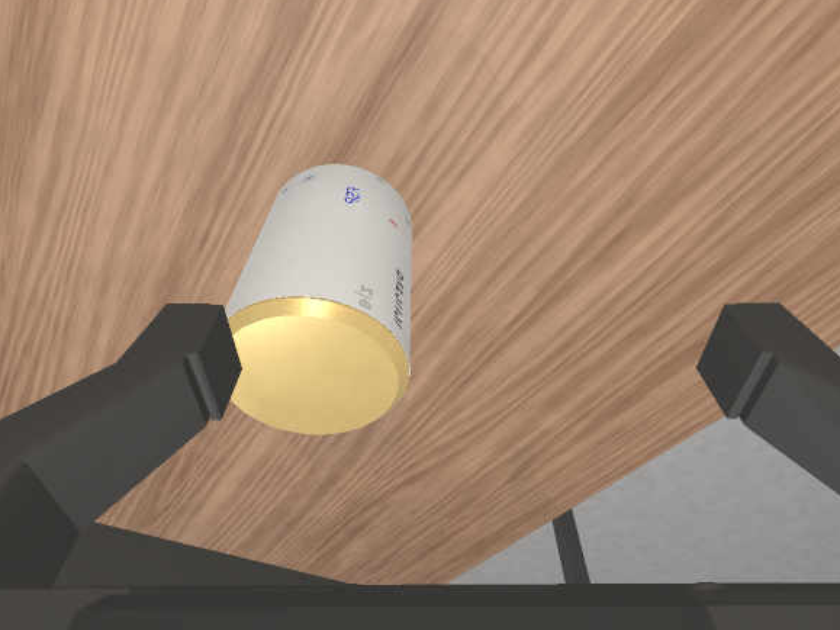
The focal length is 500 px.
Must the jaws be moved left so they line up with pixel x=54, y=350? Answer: Yes
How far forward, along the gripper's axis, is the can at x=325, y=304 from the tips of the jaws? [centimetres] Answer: About 5.2 cm along the axis.
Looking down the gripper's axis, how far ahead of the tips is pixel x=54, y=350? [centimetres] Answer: Roughly 16.3 cm ahead of the tips.
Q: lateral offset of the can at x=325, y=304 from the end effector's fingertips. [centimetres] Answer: 4.3 cm to the left, more or less.
